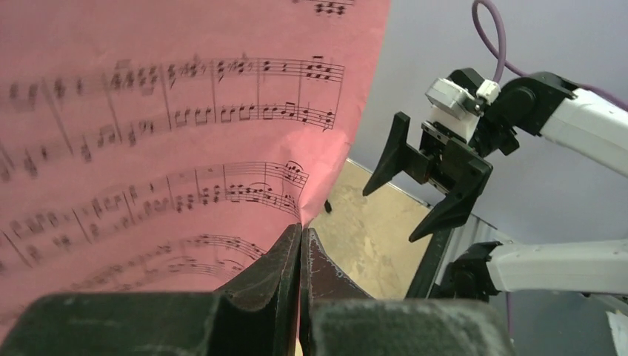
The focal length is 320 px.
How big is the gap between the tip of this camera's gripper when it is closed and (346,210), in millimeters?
572

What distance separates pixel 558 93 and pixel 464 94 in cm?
10.9

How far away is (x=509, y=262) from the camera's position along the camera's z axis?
18.20 inches

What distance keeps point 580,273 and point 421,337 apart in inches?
19.65

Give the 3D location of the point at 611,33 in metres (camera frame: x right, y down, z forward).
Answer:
(0.476, -0.236, 0.515)

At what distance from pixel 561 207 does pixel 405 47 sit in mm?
485

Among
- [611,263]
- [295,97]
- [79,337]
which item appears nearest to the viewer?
[79,337]

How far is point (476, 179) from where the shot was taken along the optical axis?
35.4 centimetres

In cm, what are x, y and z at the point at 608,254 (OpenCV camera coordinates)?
(34.6, 8.9, 37.6)

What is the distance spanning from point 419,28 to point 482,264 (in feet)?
1.57

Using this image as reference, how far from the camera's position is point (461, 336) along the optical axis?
3.1 centimetres

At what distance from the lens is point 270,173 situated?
179 mm

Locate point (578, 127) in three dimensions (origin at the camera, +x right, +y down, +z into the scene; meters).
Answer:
(0.290, -0.058, 0.352)

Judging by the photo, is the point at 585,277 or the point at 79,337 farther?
the point at 585,277

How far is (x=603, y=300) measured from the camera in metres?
0.70

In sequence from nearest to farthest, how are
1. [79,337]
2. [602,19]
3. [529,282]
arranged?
[79,337] < [529,282] < [602,19]

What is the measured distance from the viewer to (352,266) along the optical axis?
612mm

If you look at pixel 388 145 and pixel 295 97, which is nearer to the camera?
pixel 295 97

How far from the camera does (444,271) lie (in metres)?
0.66

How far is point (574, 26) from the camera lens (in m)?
0.54

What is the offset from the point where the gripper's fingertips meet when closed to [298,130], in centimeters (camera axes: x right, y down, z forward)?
(-0.3, -5.0, 1.9)

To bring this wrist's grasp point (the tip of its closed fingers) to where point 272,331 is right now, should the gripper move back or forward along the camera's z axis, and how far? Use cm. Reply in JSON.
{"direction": "back", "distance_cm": 9.3}

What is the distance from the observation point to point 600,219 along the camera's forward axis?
659 mm

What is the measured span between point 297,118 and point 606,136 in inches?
14.37

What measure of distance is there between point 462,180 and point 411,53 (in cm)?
43.0

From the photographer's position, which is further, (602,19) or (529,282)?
(602,19)

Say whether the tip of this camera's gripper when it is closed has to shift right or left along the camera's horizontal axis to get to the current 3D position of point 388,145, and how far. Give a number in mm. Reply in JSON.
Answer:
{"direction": "right", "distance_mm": 104}
